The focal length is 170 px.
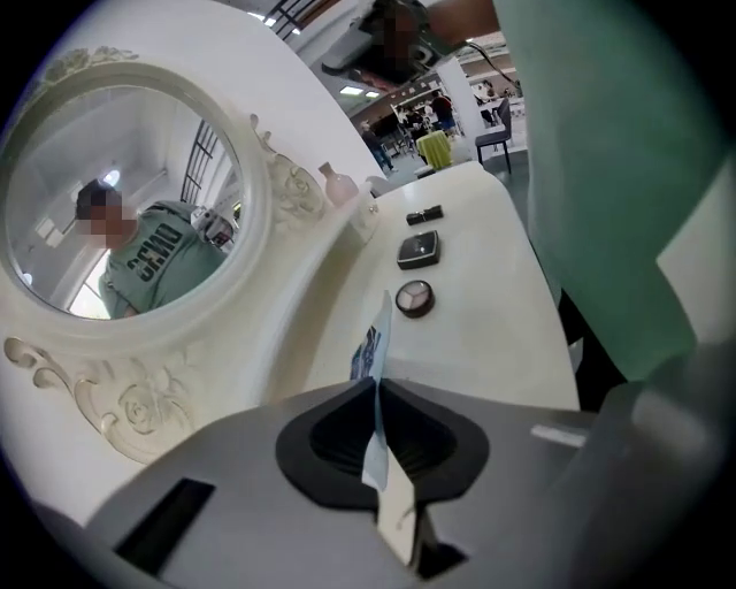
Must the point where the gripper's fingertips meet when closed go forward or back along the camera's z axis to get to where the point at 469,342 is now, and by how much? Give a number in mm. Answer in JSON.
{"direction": "forward", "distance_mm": 48}

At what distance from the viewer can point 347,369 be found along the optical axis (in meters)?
0.22

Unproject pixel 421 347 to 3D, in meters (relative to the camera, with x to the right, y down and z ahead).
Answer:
(0.057, 0.061, 0.183)

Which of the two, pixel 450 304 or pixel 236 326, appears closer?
pixel 450 304

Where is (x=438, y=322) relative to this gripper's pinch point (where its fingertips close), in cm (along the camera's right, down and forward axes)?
(7.1, -2.0, 8.1)

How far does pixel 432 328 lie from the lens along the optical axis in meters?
0.19

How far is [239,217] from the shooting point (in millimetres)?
288

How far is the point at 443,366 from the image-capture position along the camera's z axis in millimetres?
158

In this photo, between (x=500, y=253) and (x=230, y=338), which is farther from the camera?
(x=230, y=338)

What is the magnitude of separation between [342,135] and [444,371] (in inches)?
38.76

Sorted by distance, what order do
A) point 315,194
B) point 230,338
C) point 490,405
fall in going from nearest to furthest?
point 490,405 → point 230,338 → point 315,194

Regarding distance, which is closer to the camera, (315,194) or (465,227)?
(465,227)

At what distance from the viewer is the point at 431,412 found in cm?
6.5

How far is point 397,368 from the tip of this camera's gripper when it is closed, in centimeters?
8.3

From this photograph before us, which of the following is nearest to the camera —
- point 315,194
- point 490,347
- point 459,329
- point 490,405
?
point 490,405

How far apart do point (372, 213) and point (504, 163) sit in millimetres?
2654

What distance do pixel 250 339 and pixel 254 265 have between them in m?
0.13

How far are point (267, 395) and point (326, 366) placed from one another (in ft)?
0.30

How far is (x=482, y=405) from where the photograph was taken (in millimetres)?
64

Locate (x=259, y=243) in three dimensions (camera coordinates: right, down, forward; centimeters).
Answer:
(-20.3, -9.2, 27.9)

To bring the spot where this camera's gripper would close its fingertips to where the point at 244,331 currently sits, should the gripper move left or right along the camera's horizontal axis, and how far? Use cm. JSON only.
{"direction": "left", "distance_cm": 21.8}

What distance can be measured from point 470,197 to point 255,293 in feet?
1.50

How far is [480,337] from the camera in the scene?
0.15 meters

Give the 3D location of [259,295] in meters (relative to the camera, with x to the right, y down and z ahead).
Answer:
(-0.202, 0.003, 0.286)

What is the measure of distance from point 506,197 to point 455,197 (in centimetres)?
10.8

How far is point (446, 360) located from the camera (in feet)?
0.53

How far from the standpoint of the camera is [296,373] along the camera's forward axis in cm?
23.4
